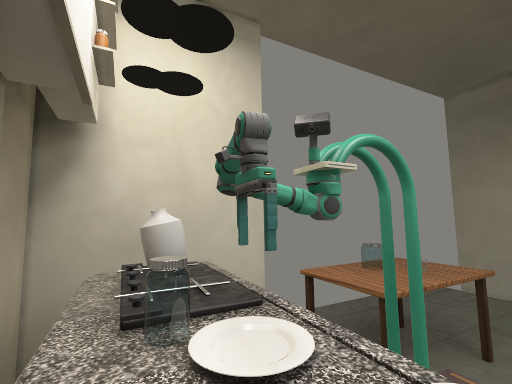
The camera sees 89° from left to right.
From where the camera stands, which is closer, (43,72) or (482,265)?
(43,72)

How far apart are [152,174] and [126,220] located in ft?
1.31

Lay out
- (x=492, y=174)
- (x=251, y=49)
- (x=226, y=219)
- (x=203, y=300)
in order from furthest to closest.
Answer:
(x=492, y=174) → (x=251, y=49) → (x=226, y=219) → (x=203, y=300)

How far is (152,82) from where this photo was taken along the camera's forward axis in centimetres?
135.7

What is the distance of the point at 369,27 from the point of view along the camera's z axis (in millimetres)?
2751

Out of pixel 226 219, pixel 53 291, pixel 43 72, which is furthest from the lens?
pixel 226 219

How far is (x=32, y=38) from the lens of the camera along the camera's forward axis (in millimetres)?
868

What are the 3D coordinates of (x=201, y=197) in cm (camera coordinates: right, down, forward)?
(-46.7, 4.7, 222.6)

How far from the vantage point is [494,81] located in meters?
3.84

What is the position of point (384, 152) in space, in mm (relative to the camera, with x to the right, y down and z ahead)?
(623, -192, 1261)

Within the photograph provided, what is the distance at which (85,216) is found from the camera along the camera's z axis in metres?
1.84

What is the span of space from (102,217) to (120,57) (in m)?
1.25

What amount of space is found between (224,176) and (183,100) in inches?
65.15

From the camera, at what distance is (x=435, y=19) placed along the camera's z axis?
8.701ft

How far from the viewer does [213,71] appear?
2.39 metres

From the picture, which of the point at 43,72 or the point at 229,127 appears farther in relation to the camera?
the point at 229,127

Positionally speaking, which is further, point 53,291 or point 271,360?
point 53,291

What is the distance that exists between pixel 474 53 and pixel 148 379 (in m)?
4.50

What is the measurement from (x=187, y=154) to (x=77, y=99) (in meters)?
0.90

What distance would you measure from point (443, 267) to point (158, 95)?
9.582 feet

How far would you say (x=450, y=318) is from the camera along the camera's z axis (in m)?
3.01

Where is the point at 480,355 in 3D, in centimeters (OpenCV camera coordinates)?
(191.1, 139.1, 221.3)

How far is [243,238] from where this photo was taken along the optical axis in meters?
0.66
